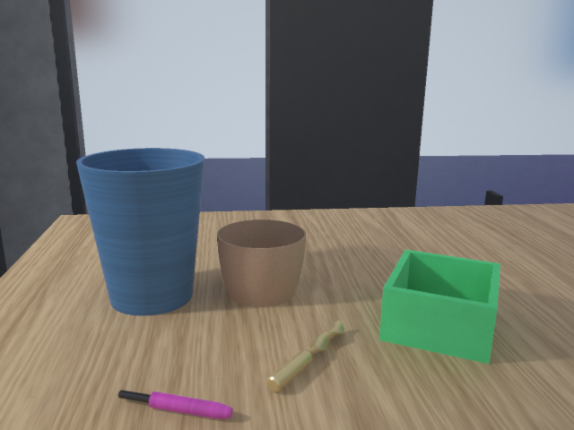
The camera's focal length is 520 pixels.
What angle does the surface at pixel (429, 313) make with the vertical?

around 0°

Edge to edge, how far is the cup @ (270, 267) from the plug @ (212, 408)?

around 0.107 m

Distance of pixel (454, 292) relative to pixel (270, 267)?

around 0.130 m

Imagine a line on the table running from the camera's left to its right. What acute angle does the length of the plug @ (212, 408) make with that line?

around 13°

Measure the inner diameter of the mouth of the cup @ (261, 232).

around 0.061 m

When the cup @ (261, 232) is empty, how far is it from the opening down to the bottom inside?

around 0.041 m

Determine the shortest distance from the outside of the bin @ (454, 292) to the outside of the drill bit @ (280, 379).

around 0.022 m

